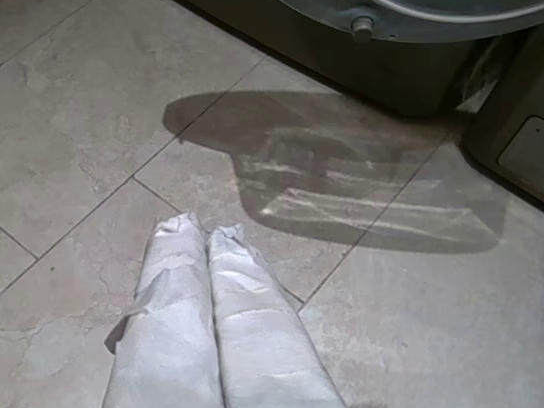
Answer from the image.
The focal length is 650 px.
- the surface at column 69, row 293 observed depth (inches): 35.8
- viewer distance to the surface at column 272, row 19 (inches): 47.1
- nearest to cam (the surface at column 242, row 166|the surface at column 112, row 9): surface at column 242, row 166
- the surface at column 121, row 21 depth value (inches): 49.3
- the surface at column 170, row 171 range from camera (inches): 42.0
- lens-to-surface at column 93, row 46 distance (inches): 47.3
